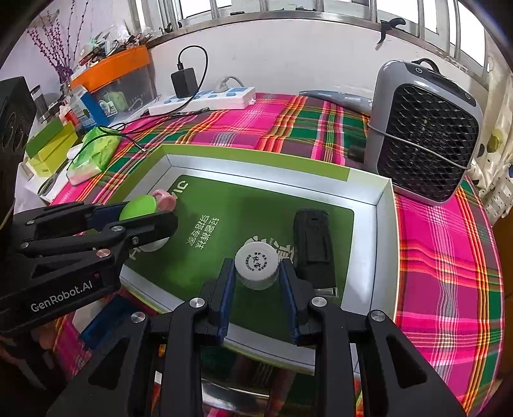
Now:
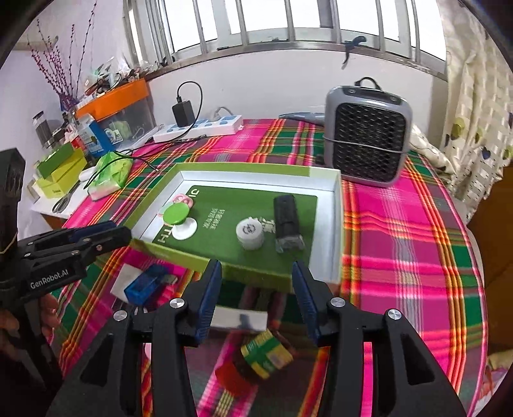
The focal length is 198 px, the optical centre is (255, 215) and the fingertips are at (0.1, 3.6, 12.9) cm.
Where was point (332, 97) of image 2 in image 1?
[389, 73]
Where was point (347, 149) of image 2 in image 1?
[402, 150]
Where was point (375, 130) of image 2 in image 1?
[442, 132]
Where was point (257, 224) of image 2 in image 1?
[271, 254]
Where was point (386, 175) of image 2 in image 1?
[441, 193]
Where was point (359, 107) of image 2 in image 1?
[428, 95]
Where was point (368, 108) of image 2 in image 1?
[440, 100]
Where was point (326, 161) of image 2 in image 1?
[368, 160]
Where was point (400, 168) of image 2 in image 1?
[457, 187]
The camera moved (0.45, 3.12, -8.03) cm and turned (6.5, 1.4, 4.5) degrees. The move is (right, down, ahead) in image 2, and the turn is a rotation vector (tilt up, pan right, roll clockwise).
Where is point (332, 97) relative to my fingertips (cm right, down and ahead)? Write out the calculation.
Same point in image 1: (389, 73)
Lens distortion: too large to triangulate
Estimated depth ~ 19.4 cm
Right of the camera ~ 9.3 cm
Down from the camera ~ -14.3 cm
Offset = (right, down, depth) - fingertips = (9.3, -14.3, 19.4) - (0.1, 3.6, 12.9) = (9.2, -17.9, 6.5) cm
Between the fingers? no
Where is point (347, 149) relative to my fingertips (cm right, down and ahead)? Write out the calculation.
Same point in image 1: (402, 150)
Lens distortion: too large to triangulate
Estimated depth ~ 21.8 cm
Right of the camera ~ 11.5 cm
Down from the camera ~ -8.2 cm
Offset = (right, down, depth) - fingertips = (11.5, -8.2, 21.8) - (0.1, 3.6, 12.9) = (11.4, -11.8, 8.9) cm
Between the fingers? no
